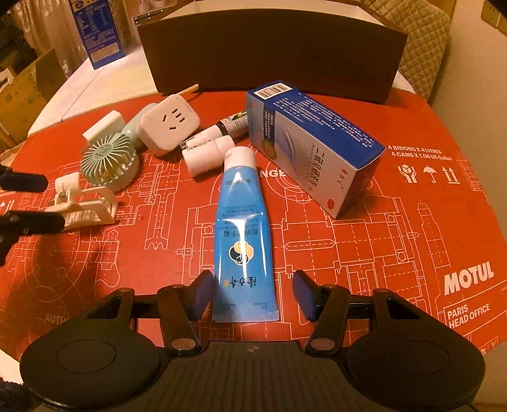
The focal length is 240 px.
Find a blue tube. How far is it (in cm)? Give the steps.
Location: (242, 234)
Endpoints: (214, 234), (270, 234)
Size in pixels = 270 − 214 = 56 px
Real size ≈ 4.2 cm
Depth = focal length × real size / size in pixels = 240 × 4.2 / 56 = 18.0 cm
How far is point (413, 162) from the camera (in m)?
0.219
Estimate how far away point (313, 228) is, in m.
0.186
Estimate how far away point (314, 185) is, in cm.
18.5
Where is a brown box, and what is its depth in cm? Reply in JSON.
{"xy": [272, 54], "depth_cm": 23.7}
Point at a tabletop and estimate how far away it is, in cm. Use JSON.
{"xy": [396, 254], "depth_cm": 17.1}
